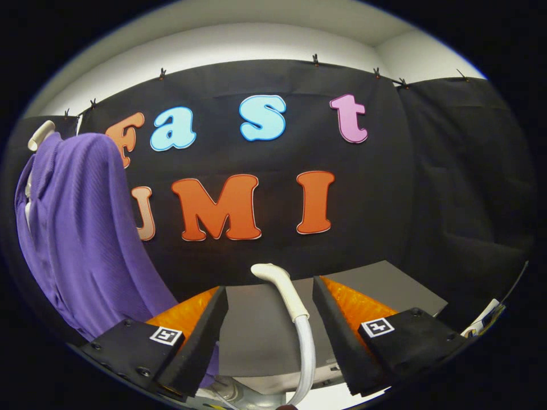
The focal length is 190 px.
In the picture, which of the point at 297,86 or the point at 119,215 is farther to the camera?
the point at 297,86

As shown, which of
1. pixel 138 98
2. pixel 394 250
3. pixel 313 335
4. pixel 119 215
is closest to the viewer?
pixel 119 215

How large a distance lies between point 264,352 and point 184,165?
924mm

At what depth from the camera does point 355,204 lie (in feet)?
3.14

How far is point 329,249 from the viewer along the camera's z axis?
0.98 meters

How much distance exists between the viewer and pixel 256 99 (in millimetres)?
827

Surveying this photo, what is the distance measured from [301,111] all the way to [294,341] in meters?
1.07

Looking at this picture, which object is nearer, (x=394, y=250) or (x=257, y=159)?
(x=257, y=159)

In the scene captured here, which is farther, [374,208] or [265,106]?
[374,208]

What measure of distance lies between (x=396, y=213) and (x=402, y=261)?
438 millimetres

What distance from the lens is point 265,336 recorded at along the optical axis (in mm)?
306

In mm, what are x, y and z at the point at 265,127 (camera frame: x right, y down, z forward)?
(-36, -440, 854)

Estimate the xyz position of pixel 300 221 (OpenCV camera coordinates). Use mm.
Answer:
(139, 95, 945)

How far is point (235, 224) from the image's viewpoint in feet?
3.02

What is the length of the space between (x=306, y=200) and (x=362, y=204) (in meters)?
0.33

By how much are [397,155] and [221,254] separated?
1256 mm

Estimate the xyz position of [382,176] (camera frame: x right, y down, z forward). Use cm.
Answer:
(64.0, -19.6, 95.5)

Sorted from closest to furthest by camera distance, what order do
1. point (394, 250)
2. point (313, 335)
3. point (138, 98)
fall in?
point (313, 335) → point (138, 98) → point (394, 250)

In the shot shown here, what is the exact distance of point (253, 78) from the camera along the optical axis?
80.8 centimetres

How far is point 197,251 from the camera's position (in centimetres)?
93.5

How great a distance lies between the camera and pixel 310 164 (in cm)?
90.4

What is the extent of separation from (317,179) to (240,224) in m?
0.46

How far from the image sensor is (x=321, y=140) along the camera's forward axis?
0.89 meters
